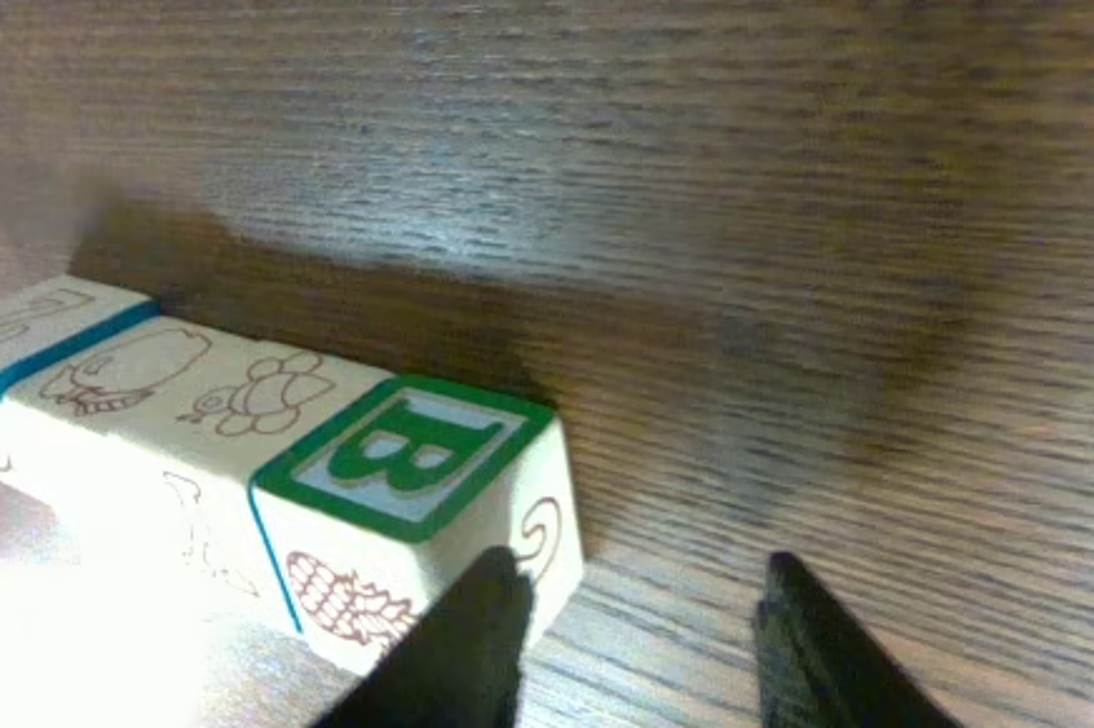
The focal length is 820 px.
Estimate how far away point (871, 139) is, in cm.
7.8
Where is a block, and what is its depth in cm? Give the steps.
Position in the image: (427, 480)
Edge pixels: (270, 543), (570, 494)
Apparent size = √((570 − 270)² + (543 − 494)²) = 304 px
Physical size ≈ 4.0 cm
Distance from the camera = focal length × physical size ÷ apparent size = 820 × 4.0 ÷ 304 = 10.8 cm
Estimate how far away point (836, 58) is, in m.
0.08
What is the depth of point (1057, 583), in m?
0.09
